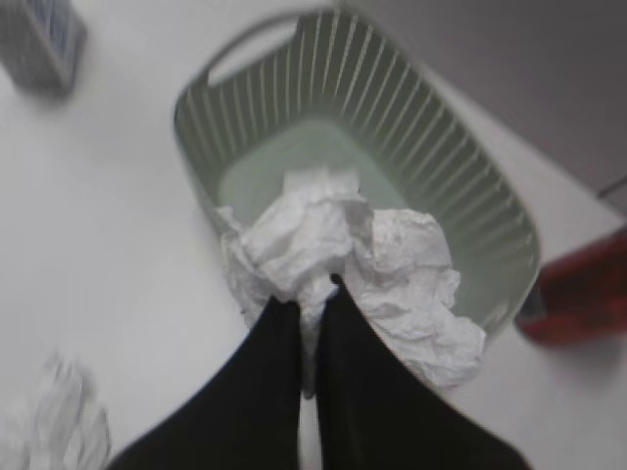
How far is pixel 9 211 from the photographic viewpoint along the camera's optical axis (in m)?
0.347

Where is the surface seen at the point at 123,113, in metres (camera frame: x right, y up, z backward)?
(-0.152, 0.082, -0.382)

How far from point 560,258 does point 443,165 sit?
0.113 metres

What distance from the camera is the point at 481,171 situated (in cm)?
32.8

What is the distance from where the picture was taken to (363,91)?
1.252ft

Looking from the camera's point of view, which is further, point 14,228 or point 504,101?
point 504,101

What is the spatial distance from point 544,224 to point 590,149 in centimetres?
7.6

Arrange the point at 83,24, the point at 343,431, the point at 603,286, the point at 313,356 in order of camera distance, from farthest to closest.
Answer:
the point at 83,24
the point at 603,286
the point at 313,356
the point at 343,431

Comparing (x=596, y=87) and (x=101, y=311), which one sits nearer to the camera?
(x=101, y=311)

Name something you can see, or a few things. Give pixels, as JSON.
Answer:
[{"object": "paper wad", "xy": [343, 265]}]

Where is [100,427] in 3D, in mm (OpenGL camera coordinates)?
(-131, -128, -295)

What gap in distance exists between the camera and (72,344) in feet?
1.027

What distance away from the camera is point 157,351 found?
0.316 metres

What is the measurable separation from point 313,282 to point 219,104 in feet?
0.855

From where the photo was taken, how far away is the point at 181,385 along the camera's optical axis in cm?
31.0

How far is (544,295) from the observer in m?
0.351

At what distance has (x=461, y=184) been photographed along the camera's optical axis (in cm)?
34.4

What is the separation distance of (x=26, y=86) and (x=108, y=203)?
0.419 ft
